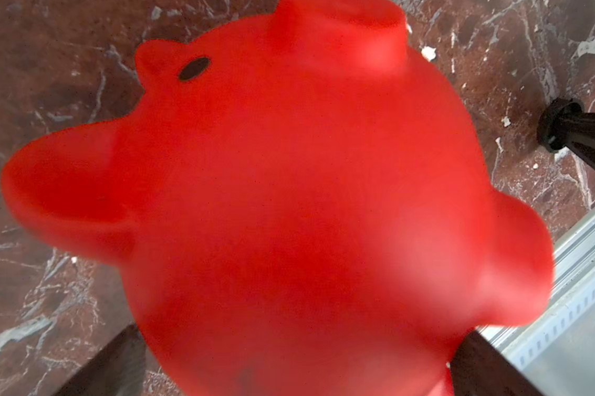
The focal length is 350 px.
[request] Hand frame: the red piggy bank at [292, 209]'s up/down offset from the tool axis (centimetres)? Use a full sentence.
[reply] On the wrist cam picture, the red piggy bank at [292, 209] is away from where the fingers aim, vertically, by 4.7 centimeters up.
